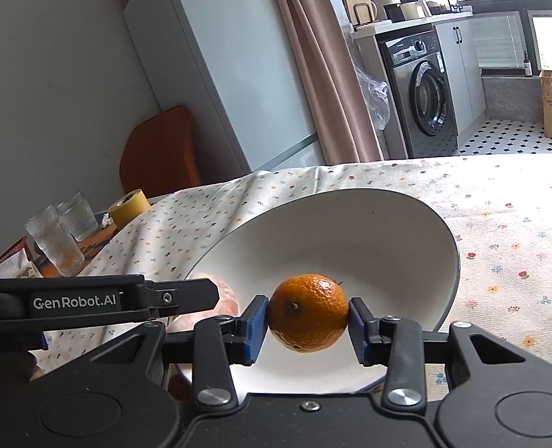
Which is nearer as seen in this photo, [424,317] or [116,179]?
[424,317]

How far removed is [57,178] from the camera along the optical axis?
3.690 ft

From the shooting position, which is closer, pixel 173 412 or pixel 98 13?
pixel 173 412

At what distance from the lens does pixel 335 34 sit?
1.06 m

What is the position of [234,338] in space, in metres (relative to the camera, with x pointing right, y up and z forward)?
(-0.013, -0.035, 0.095)

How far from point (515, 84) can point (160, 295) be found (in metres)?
2.67

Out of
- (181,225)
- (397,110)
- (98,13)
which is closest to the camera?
(181,225)

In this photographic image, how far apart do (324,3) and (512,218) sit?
114.2cm

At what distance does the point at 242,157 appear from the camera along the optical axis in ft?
3.46

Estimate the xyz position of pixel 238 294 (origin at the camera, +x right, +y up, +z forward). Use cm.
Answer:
(-3.2, -5.9, 26.5)

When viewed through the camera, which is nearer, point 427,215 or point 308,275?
point 308,275

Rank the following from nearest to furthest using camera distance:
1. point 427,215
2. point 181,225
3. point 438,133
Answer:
1. point 427,215
2. point 181,225
3. point 438,133

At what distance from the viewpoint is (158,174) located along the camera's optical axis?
117.2 cm

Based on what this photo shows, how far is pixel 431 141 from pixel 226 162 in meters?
1.21

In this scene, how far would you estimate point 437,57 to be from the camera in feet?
5.16

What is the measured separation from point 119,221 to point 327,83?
890mm

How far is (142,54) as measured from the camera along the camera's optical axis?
1188mm

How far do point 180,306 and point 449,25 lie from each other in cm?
233.0

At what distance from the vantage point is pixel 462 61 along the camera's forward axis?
1.77 meters

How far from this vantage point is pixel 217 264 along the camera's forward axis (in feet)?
0.92

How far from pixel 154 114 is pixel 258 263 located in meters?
1.29

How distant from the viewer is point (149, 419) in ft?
0.16

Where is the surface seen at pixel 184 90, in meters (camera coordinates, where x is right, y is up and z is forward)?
(-0.342, 0.482, 1.082)
